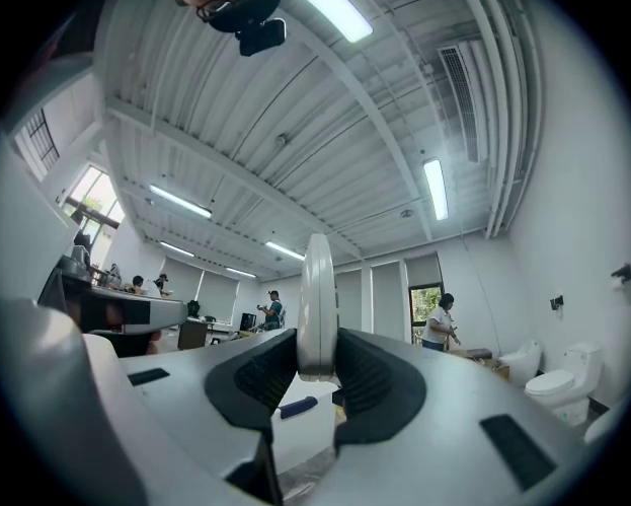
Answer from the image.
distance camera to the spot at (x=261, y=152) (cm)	184
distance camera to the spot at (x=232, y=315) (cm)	612
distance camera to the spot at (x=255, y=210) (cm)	300
